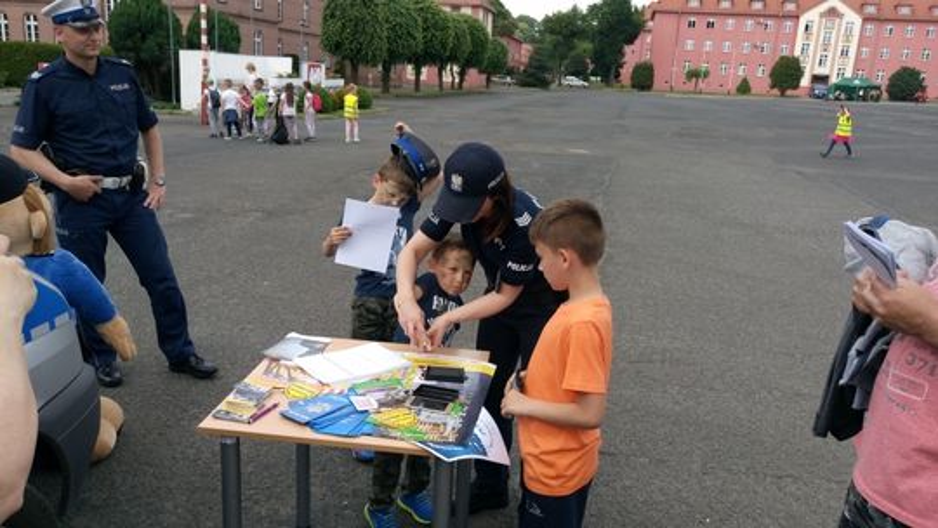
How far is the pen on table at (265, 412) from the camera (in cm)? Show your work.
Edge pixels: (250, 423), (279, 403)
True span ≈ 11.7 cm
Span in the image = sqrt((279 - 250)^2 + (423 - 403)^2) = 35 px
Focal length ≈ 700 px
Depth = focal length * true span / span in the image = 700 * 11.7 / 35 = 234.0 cm
